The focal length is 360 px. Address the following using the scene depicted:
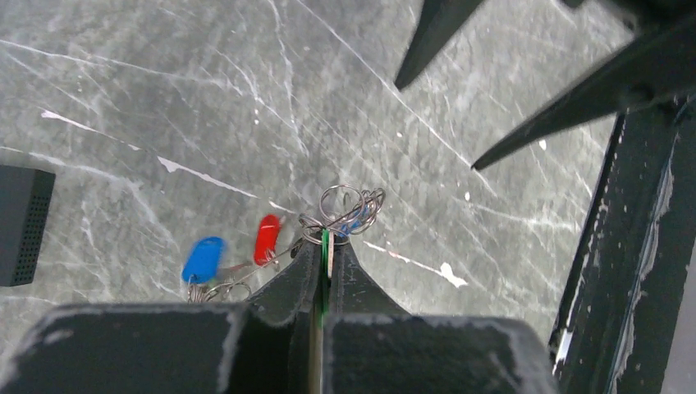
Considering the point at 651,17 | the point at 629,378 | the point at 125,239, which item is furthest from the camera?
the point at 629,378

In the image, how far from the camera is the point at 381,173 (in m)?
0.361

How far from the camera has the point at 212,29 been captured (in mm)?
357

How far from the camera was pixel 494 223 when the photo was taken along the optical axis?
1.210 feet

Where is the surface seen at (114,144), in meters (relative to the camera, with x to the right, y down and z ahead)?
(-0.221, -0.052, 0.334)

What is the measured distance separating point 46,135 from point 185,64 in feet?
0.470

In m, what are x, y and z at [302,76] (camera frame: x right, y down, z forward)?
(-0.046, -0.125, 0.362)

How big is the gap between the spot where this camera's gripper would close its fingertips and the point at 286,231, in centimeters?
20.2

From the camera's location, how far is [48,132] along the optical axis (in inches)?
12.91

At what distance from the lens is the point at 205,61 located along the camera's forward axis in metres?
0.353

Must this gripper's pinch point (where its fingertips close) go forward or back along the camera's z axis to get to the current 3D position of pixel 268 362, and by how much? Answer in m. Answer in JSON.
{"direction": "back", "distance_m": 0.103}

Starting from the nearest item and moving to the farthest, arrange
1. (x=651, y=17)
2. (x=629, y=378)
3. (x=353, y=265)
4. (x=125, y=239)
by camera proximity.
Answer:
(x=353, y=265) → (x=651, y=17) → (x=125, y=239) → (x=629, y=378)

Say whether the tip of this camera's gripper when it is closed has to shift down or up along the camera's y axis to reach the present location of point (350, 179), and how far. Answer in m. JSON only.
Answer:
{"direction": "up", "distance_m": 0.037}

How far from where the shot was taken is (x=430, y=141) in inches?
14.58

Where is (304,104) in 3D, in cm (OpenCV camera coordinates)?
(-4.4, -9.6, 35.9)

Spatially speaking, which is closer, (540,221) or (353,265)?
(353,265)

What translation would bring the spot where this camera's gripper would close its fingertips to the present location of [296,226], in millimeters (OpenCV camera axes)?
(-43, 9, 196)

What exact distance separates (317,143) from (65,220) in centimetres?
24.3

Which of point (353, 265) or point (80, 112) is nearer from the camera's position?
point (353, 265)

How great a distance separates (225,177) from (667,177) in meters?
0.481

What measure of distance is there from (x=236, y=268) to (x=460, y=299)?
0.223 metres

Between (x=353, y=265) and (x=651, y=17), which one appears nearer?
(x=353, y=265)

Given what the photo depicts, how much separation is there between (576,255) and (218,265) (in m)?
0.369

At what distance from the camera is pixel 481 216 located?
368 mm

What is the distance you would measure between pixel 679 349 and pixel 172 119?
0.575 m

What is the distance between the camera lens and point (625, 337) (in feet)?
1.205

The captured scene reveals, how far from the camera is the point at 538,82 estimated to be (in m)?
0.393
